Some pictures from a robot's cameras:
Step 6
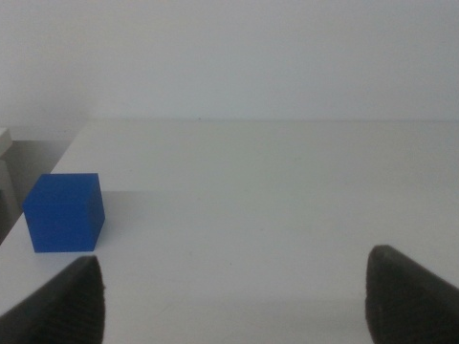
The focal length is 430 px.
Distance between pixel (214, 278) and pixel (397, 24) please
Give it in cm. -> ~42.0 centimetres
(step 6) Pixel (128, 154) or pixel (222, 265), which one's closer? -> pixel (222, 265)
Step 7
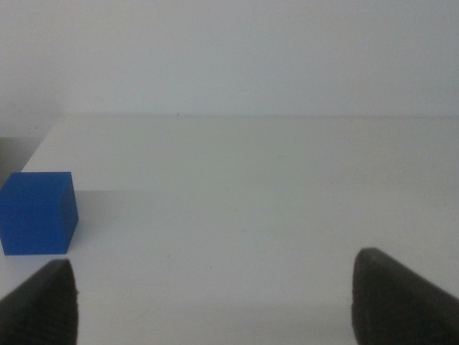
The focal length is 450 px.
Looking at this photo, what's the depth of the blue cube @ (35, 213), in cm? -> ~35.7 centimetres
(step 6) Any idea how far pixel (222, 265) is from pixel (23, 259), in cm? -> ~17.5 centimetres
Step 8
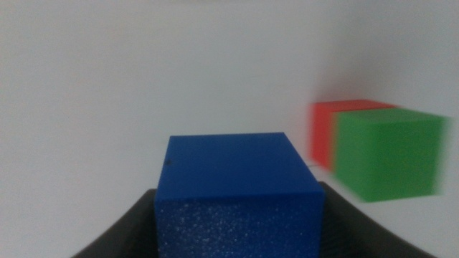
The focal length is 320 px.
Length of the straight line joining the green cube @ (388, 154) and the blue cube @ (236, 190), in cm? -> ~12.3 centimetres
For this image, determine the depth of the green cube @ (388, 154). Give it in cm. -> ~19.0 centimetres
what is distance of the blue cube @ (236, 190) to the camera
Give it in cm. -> ~10.5 centimetres
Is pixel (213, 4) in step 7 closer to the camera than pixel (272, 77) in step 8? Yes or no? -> no
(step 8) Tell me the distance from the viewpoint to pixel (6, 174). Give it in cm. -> ~26.6 centimetres
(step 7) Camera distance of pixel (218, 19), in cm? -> ~57.5 centimetres
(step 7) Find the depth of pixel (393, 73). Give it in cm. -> ~61.2 centimetres
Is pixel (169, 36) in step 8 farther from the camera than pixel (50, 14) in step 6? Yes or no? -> no
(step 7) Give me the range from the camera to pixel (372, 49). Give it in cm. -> ~59.6 centimetres
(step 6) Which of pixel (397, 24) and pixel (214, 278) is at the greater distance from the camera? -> pixel (397, 24)
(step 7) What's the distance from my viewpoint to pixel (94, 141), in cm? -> ~57.7 centimetres
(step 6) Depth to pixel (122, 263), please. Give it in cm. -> ~37.5 centimetres
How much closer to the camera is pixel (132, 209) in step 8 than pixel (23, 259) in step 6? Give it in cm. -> 28.2 centimetres
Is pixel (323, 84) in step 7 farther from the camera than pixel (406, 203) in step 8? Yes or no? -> yes
